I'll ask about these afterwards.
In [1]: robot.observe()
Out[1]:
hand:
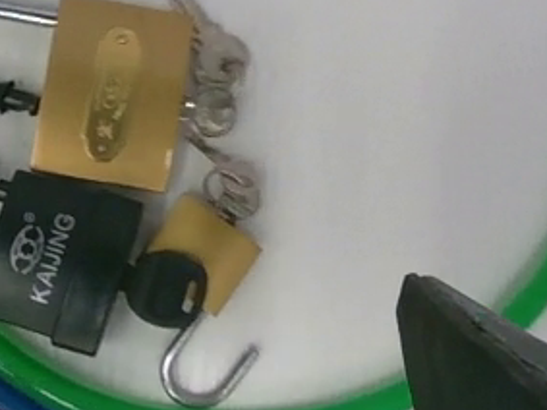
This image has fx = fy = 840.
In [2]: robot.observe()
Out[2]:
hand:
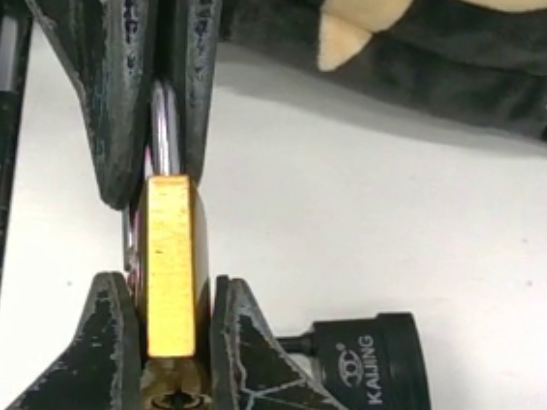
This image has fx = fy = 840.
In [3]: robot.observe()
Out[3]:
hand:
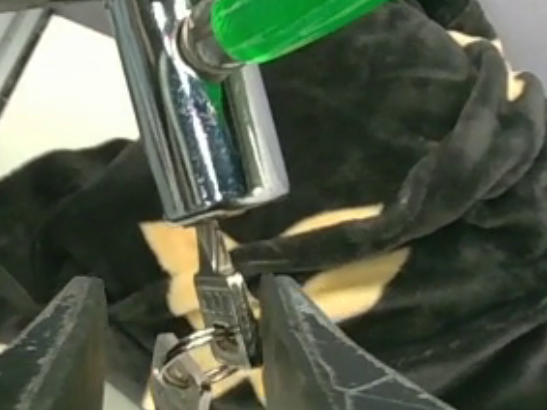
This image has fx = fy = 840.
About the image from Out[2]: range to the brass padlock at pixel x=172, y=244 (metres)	0.13
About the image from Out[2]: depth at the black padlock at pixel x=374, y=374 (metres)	0.38
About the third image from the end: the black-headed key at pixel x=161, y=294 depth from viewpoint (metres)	0.29
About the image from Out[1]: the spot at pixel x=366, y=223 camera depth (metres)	0.33
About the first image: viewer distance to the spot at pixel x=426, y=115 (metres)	0.34
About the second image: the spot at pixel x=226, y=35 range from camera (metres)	0.45
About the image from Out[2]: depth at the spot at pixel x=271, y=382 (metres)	0.10
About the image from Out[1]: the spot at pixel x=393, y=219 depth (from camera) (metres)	0.33
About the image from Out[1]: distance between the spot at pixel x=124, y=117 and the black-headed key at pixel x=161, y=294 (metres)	0.06
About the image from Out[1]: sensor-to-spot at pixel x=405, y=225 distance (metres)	0.33
